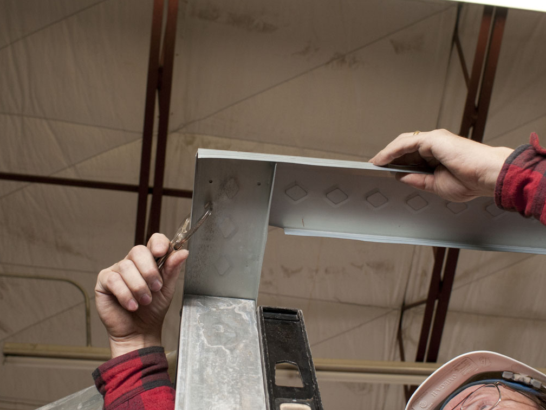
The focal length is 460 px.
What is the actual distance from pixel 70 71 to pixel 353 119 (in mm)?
2297

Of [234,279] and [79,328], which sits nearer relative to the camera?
[234,279]

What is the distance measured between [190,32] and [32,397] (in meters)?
3.65

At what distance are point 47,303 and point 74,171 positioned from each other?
1.23 meters

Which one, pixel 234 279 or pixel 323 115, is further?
pixel 323 115

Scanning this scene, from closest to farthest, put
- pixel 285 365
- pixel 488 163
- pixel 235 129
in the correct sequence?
pixel 488 163, pixel 285 365, pixel 235 129

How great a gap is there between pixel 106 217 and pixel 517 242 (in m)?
3.54

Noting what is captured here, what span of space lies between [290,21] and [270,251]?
188cm

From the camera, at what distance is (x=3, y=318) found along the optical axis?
403cm

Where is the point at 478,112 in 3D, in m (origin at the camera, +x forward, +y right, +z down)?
(3.57, 1.55, -0.70)

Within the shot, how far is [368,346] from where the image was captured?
14.4ft

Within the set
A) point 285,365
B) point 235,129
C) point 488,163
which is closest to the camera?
point 488,163

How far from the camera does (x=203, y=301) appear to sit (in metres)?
0.81

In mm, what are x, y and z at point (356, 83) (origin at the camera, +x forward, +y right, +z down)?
(3768, 677, -988)

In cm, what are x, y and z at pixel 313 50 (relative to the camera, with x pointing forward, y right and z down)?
(369, 32, -123)

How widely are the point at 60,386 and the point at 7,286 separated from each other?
109 cm

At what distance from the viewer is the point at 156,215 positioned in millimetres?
3754

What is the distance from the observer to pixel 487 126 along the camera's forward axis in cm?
387

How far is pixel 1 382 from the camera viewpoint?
4.21 meters

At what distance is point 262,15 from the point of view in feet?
11.8

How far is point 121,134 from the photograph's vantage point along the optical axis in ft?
12.2

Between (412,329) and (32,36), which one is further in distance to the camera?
(412,329)

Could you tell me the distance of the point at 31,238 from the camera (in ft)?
12.6
